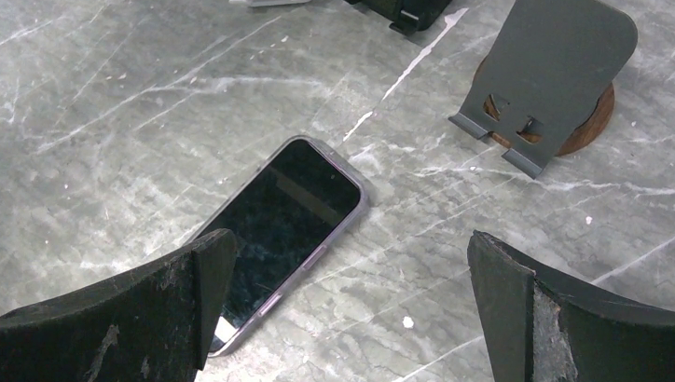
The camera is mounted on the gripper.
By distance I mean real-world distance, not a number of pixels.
distance from the spot at pixel column 202, row 135 to the spot at pixel column 669, row 251 is roughly 13 inches
distance from the spot at pixel column 674, row 101 to the spot at pixel column 394, row 38 is roughly 8 inches
distance from the spot at pixel column 226, row 376 to the spot at pixel column 549, row 14 is roughly 11 inches
Depth comparison of the spot at pixel column 226, row 376 and the spot at pixel column 202, row 135: the farther is the spot at pixel column 202, row 135.
